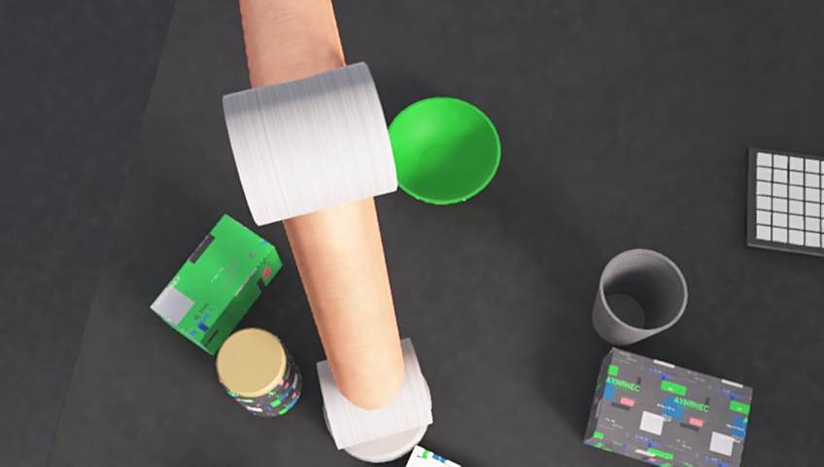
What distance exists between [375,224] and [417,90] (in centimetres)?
49.1

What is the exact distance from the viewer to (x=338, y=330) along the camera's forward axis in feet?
2.367

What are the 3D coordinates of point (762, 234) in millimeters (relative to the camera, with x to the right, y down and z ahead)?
(411, 2, 1029)

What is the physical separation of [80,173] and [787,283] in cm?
165.3

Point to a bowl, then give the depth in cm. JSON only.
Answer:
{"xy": [443, 150], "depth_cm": 108.2}

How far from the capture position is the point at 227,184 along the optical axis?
3.515 feet

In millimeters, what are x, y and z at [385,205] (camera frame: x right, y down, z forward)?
(-32, -33, 1061)

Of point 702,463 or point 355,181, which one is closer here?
point 355,181

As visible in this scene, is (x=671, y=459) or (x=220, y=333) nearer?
(x=671, y=459)

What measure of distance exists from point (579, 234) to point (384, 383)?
1.172 feet

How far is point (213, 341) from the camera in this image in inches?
38.26

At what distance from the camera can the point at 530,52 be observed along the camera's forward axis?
44.68 inches

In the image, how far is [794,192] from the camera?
3.437 ft

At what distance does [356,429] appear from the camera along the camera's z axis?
2.764 feet

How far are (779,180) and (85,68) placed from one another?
68.72 inches

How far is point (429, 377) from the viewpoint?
989 millimetres

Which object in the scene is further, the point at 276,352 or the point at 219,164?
the point at 219,164

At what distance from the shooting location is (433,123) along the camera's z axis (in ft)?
3.543

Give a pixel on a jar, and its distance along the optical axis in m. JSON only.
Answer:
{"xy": [258, 372], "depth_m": 0.862}
